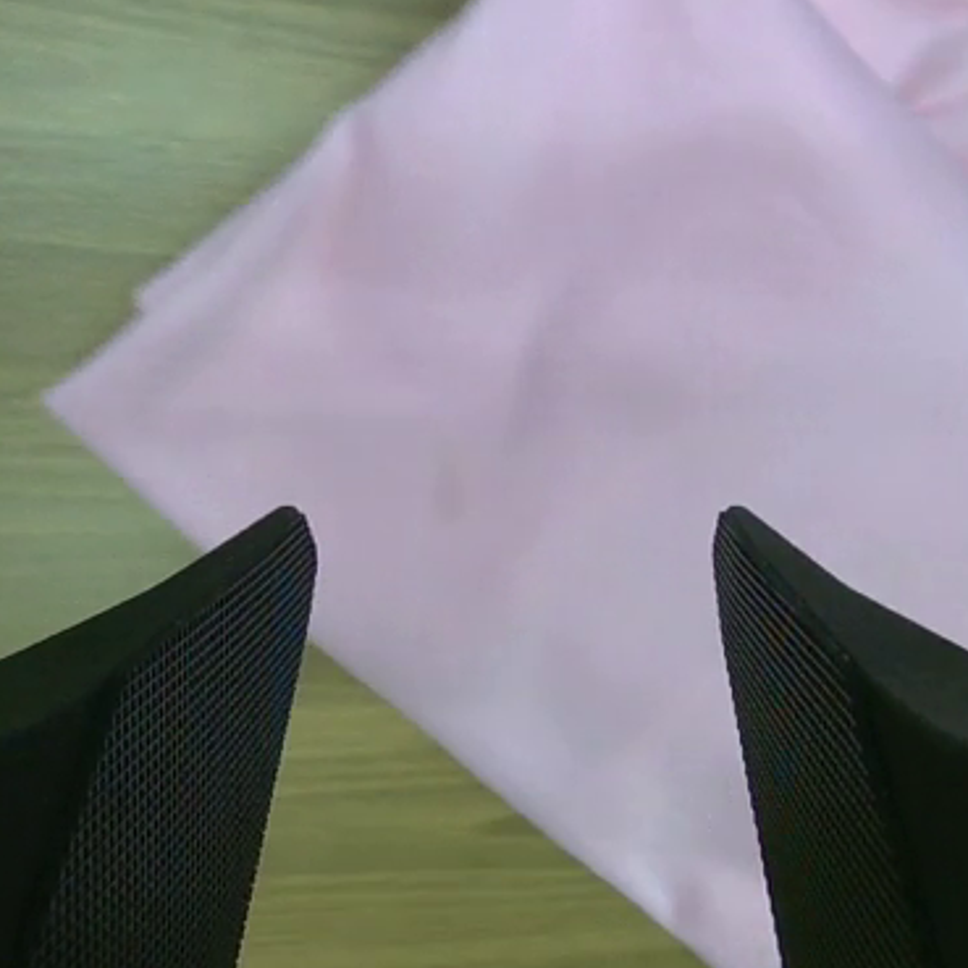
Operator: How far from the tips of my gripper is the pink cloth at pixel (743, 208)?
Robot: 11.3cm
